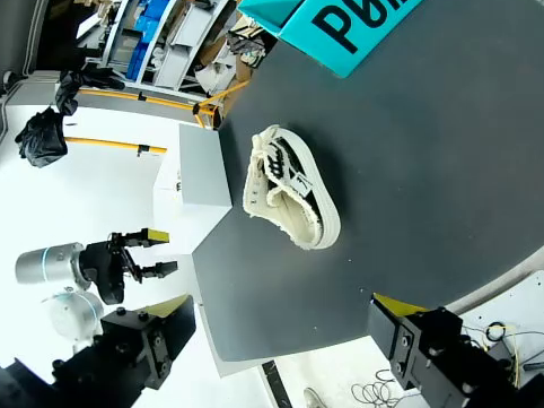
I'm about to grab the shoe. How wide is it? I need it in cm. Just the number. 13.7
